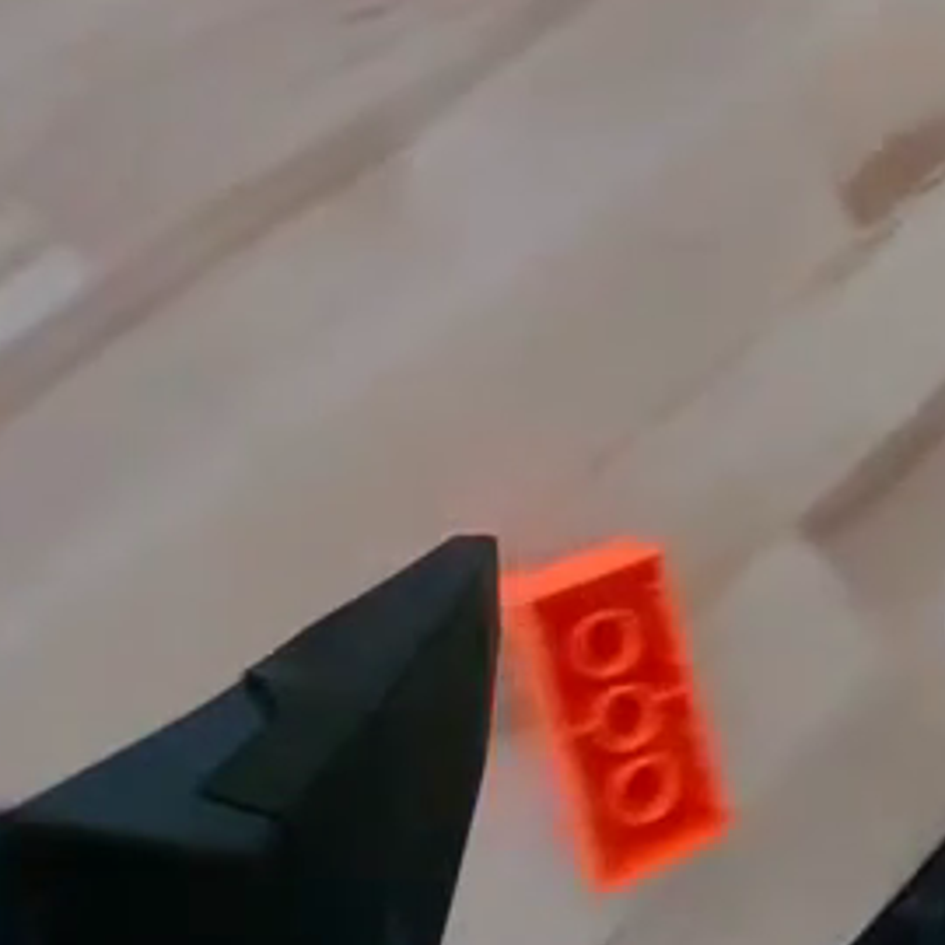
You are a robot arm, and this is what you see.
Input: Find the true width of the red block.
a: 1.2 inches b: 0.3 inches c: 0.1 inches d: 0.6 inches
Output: a
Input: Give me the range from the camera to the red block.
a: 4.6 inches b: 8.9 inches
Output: b
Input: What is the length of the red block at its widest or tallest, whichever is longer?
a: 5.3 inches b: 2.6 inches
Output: b
